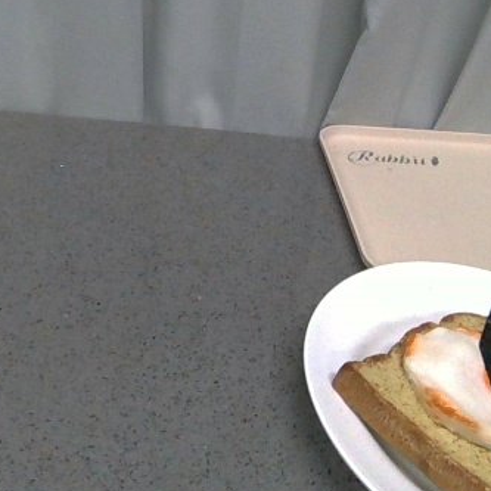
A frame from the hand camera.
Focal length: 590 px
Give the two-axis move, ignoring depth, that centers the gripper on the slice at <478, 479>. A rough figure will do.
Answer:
right by 14 centimetres / down by 19 centimetres
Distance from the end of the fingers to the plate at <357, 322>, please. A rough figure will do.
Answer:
32 centimetres
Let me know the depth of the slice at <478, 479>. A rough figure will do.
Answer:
28 centimetres
